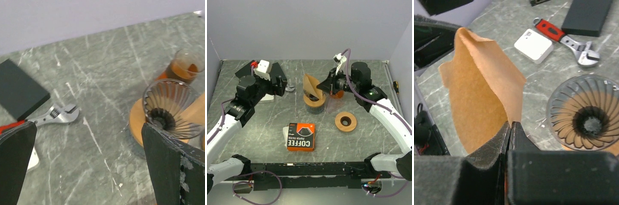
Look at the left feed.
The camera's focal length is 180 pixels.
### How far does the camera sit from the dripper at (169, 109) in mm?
I'd estimate 370mm.

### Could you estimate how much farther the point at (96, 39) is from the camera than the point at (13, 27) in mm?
Something like 130mm.

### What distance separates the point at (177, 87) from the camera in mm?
It's roughly 339mm from the lens.

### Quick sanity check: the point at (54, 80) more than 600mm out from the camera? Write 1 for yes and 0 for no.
0

